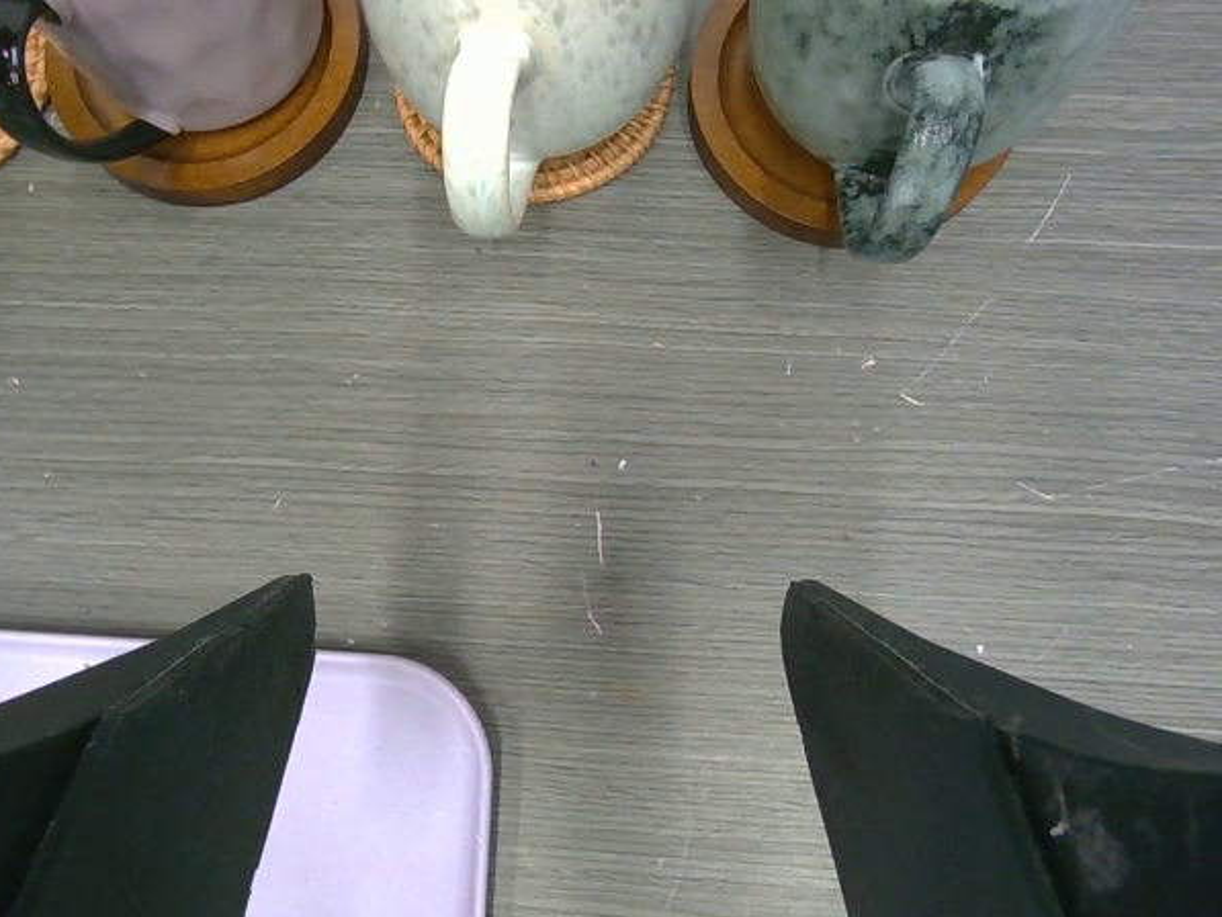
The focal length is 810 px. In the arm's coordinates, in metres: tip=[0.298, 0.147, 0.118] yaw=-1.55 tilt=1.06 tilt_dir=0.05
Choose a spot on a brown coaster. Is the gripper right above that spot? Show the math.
Brown coaster: pixel (764, 172)
Going straight down, the gripper lands at: (567, 618)
Gap right in the image ~ 0.065 m
Gap up in the image ~ 0.143 m
Image right, in the arm's axes = (cos(yaw), sin(yaw)) = (cos(-1.55), sin(-1.55)) = (0.021, -1.000)
Image up, in the arm's axes = (-sin(yaw), cos(yaw)) = (1.000, 0.021)
Move = gap right * image right + gap up * image up = 0.065 * (0.021, -1.000) + 0.143 * (1.000, 0.021) = (0.144, -0.062) m
Target = tip + move = (0.298, 0.147) + (0.144, -0.062) = (0.442, 0.085) m
Distance to move = sqrt(0.144**2 + (-0.062)**2) = 0.157 m
Lined up (within 0.02 m)? 0.157 >= 0.02, so no
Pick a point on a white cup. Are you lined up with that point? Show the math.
White cup: pixel (522, 82)
Going straight down, the gripper lands at: (567, 618)
Gap right in the image ~ -0.008 m
Gap up in the image ~ 0.131 m
Image right, in the arm's axes = (cos(yaw), sin(yaw)) = (cos(-1.55), sin(-1.55)) = (0.021, -1.000)
Image up, in the arm's axes = (-sin(yaw), cos(yaw)) = (1.000, 0.021)
Move = gap right * image right + gap up * image up = -0.008 * (0.021, -1.000) + 0.131 * (1.000, 0.021) = (0.131, 0.011) m
Target = tip + move = (0.298, 0.147) + (0.131, 0.011) = (0.429, 0.158) m
Distance to move = sqrt(0.131**2 + 0.011**2) = 0.131 m
Lined up (within 0.02 m)? 0.131 >= 0.02, so no
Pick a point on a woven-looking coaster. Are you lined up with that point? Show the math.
Woven-looking coaster: pixel (574, 175)
Going straight down, the gripper lands at: (567, 618)
Gap right in the image ~ 0.003 m
Gap up in the image ~ 0.146 m
Image right, in the arm's axes = (cos(yaw), sin(yaw)) = (cos(-1.55), sin(-1.55)) = (0.021, -1.000)
Image up, in the arm's axes = (-sin(yaw), cos(yaw)) = (1.000, 0.021)
Move = gap right * image right + gap up * image up = 0.003 * (0.021, -1.000) + 0.146 * (1.000, 0.021) = (0.146, 0.000) m
Target = tip + move = (0.298, 0.147) + (0.146, 0.000) = (0.444, 0.147) m
Distance to move = sqrt(0.146**2 + 0.000**2) = 0.146 m
Lined up (within 0.02 m)? 0.146 >= 0.02, so no
